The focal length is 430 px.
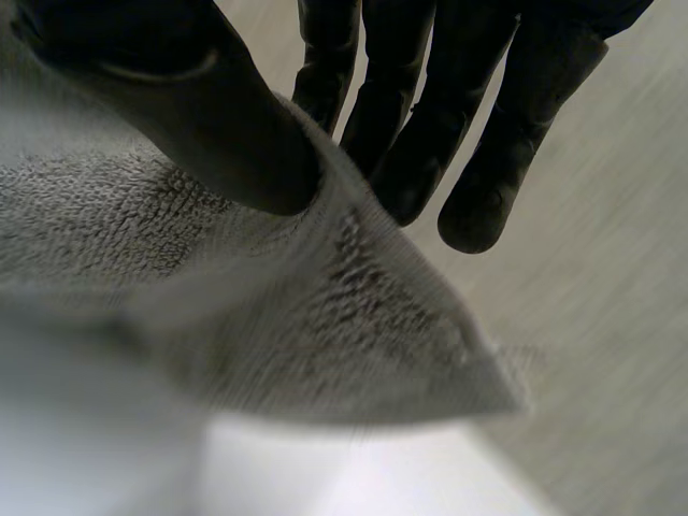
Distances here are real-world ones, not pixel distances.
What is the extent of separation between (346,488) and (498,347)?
0.339 meters

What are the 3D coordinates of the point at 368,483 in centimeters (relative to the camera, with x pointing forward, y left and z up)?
(43.3, -2.9, -23.5)

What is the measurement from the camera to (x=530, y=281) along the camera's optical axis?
2.028ft

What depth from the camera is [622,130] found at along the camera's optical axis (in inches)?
22.12

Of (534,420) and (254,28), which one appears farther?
(254,28)

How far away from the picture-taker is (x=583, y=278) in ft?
1.933

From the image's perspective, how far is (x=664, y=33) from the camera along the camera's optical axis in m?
0.537

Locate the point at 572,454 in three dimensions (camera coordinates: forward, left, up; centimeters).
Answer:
(60.4, -33.4, -28.8)

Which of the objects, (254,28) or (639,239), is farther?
(254,28)

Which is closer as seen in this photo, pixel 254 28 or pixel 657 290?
pixel 657 290

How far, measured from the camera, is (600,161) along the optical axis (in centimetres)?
57.4

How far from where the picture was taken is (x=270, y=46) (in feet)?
2.586

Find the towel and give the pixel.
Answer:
(323, 324)

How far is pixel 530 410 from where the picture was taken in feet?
2.052

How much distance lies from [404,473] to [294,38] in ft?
2.368

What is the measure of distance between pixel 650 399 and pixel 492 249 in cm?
28.5

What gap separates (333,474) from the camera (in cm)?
41.4

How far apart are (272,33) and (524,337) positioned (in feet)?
2.247
